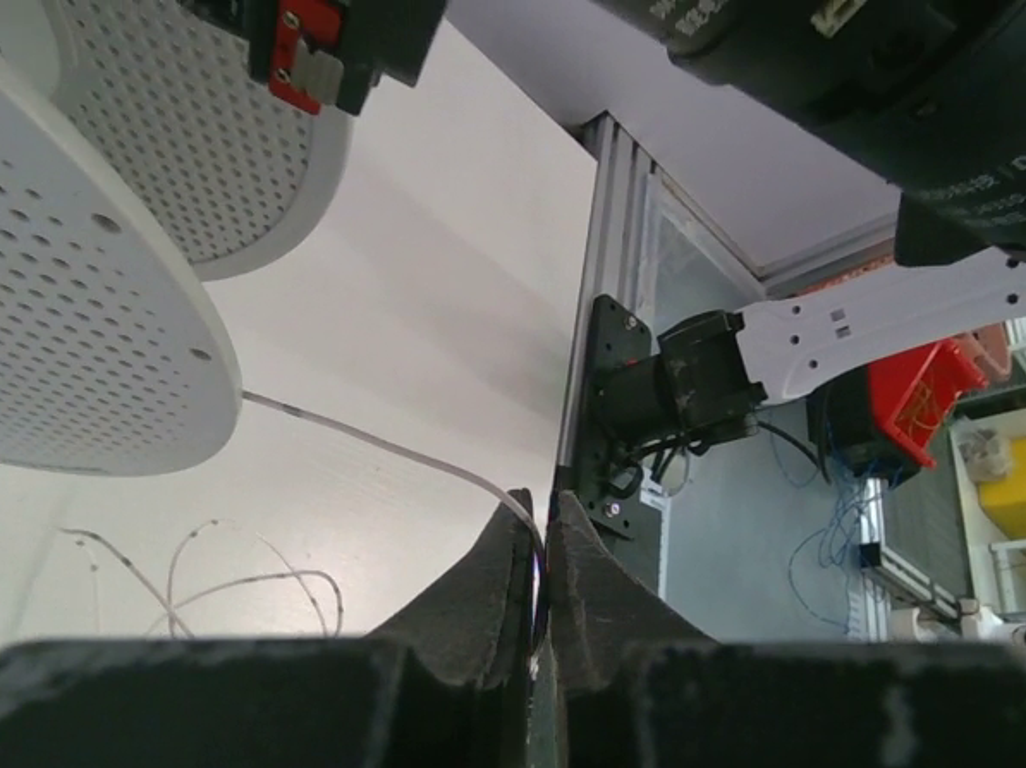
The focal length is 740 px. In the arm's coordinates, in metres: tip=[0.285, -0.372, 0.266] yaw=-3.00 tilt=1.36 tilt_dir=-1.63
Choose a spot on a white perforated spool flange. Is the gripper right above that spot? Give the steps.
White perforated spool flange: at (6, 292)
Going straight down, the gripper lands at: (135, 622)
Offset right in the image ~ -0.093 m
Offset up in the image ~ 0.015 m
Image right, in the arm's axes = (cos(yaw), sin(yaw)) = (cos(-3.00), sin(-3.00)) = (-0.990, -0.141)
Image up, in the arm's axes = (-sin(yaw), cos(yaw)) = (0.141, -0.990)
Move = offset right * image right + offset up * image up = -0.093 * (-0.990, -0.141) + 0.015 * (0.141, -0.990) = (0.094, -0.002) m
New position = tip + move = (0.285, -0.372) + (0.094, -0.002) = (0.379, -0.374) m
Length of the move = sqrt(0.094**2 + (-0.002)**2) = 0.094 m
Lined up (within 0.02 m)? 0.094 >= 0.02, so no
